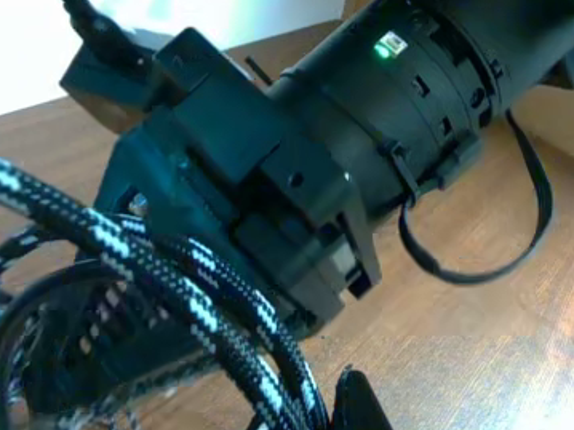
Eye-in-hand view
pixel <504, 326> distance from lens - 56.4 centimeters
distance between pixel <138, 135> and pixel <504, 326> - 53.0 centimeters
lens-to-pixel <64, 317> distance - 14.7 centimeters
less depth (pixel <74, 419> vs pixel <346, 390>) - pixel <346, 390>
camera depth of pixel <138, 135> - 14.1 centimeters
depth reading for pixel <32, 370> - 14.9 centimeters
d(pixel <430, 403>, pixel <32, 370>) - 40.9 centimeters
